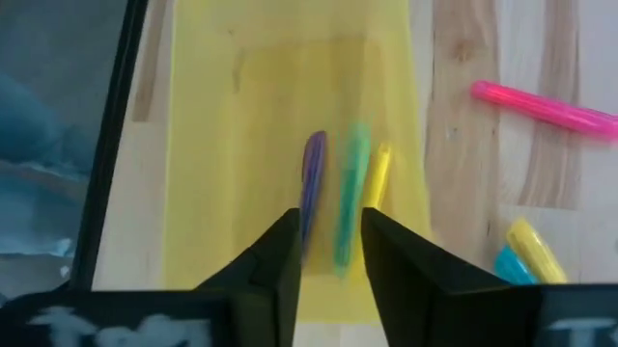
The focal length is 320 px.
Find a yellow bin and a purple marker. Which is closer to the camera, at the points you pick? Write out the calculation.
Yellow bin: at (213, 115), depth ≈ 23.4 cm
Purple marker: at (314, 169), depth ≈ 20.6 cm
Comparison: 20.6 < 23.4
Closer: purple marker
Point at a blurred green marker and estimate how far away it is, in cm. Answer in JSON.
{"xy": [352, 188], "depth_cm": 20.2}
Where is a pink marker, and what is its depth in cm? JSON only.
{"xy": [546, 109], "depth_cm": 18.3}
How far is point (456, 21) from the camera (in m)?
0.209
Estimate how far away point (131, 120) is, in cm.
25.0
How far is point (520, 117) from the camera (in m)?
0.191
